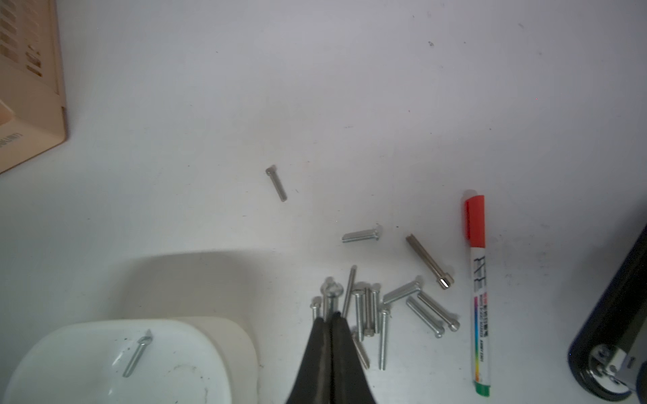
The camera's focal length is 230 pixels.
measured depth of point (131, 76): 290 mm
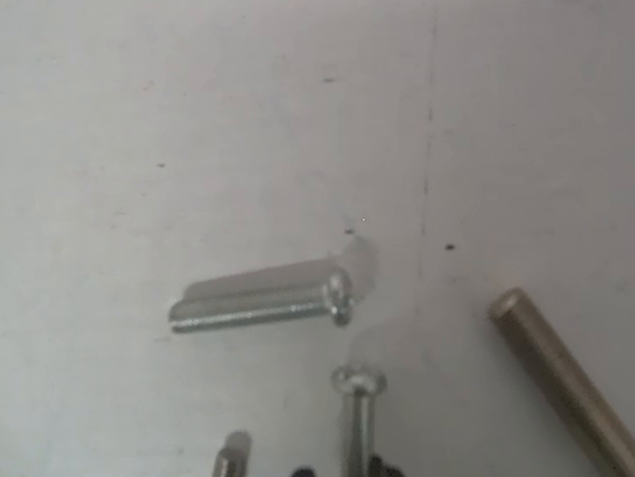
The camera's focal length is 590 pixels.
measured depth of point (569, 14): 97 mm
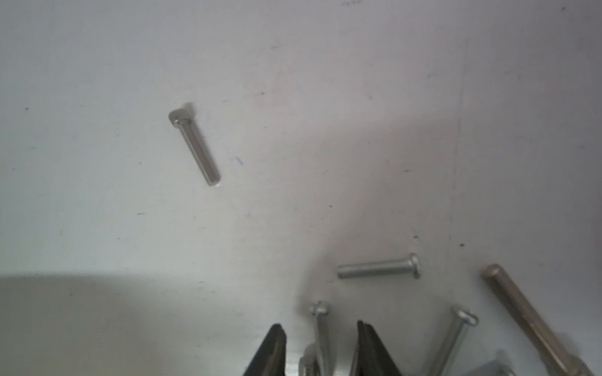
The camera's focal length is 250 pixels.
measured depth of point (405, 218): 100 mm
